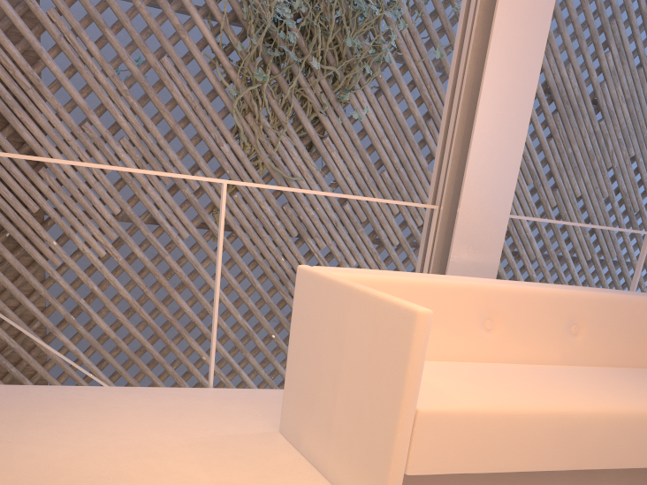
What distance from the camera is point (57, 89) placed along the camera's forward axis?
3019mm

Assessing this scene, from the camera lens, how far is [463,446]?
112 cm

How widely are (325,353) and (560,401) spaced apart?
416 mm

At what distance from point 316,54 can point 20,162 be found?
1.29 metres

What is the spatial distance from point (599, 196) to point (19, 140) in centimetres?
298

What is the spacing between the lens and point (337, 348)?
4.25 ft

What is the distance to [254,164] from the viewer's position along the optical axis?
340 centimetres

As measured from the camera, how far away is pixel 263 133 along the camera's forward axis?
336cm

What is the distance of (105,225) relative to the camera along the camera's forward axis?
10.1 feet

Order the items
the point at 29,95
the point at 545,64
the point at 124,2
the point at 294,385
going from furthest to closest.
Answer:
1. the point at 124,2
2. the point at 545,64
3. the point at 29,95
4. the point at 294,385

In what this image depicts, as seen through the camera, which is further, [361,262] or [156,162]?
[361,262]

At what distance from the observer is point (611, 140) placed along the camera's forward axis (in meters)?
4.35

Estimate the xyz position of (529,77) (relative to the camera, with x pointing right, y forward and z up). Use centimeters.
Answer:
(48, 196, 36)

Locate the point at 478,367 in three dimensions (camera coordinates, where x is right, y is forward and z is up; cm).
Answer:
(29, 139, -23)

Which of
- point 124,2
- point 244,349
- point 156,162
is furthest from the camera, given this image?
point 124,2

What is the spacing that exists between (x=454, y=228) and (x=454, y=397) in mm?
836

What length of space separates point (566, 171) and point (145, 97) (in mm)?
2244

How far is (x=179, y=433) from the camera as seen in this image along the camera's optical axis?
56.7 inches

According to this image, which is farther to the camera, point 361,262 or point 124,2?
point 124,2

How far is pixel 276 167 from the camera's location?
11.1ft

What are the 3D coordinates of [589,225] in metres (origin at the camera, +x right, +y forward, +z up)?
(0.74, 2.21, 0.03)

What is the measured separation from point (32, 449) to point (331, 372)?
1.83 ft

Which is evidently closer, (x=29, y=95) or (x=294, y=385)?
(x=294, y=385)
